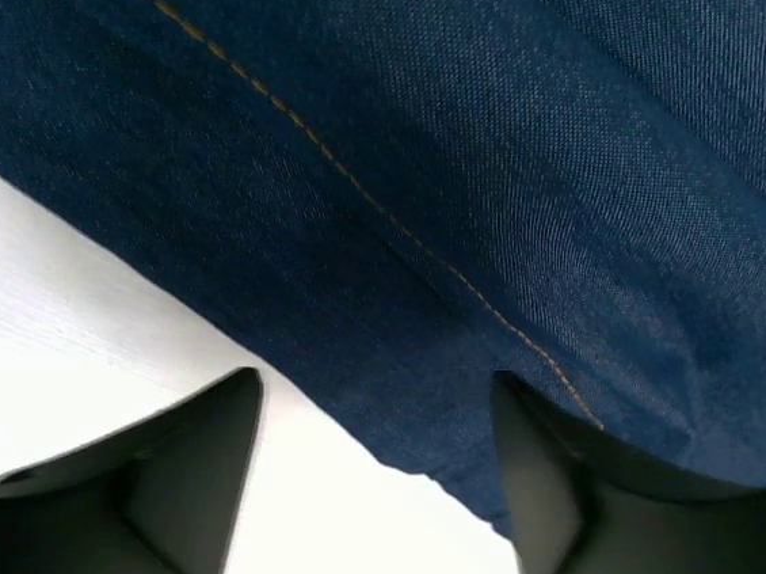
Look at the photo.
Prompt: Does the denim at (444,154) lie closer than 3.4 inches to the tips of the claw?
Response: Yes

